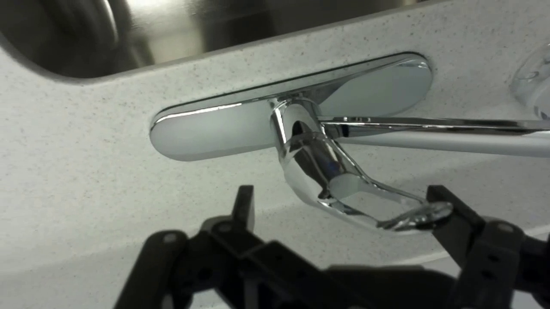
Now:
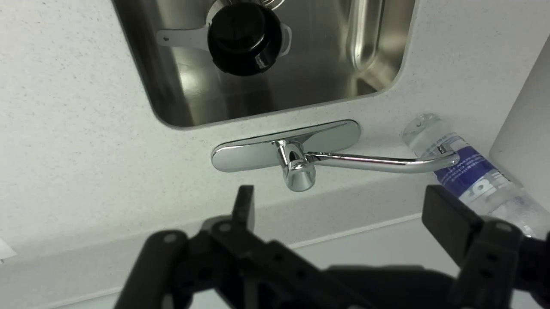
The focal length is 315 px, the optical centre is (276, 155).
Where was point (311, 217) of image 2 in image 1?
[341, 233]
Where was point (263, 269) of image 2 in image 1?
on the gripper
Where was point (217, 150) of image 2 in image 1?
[157, 121]
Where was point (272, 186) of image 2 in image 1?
[273, 181]
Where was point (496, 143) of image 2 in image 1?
out of view
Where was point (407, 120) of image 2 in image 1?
[525, 51]
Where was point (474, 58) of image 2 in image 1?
out of view
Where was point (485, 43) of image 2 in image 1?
out of view
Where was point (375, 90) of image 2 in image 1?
out of view
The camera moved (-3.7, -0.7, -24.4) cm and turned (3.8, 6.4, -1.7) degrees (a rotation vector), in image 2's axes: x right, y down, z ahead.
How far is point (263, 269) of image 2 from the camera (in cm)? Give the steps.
In image 1: it moves with the camera, so can't triangulate
Depth ≈ 8.8 cm
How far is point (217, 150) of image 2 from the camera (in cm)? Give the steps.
In image 1: (157, 121)
Lens distortion: small
With the camera's turn undone = (157, 121) rotated by (-3.8, -6.4, 1.7) degrees = (116, 137)
Parallax in x = 116 - 217 = -101 px
Pixels from centre = 116 - 276 = -160 px
Depth = (focal length * move right - pixels from centre * move ahead) / parallax = (315 * (-3.7) - (-160) * (-24.4)) / (-101) = (-1165.5 - 3904) / (-101) = -5069.5 / (-101) = 50.2 cm
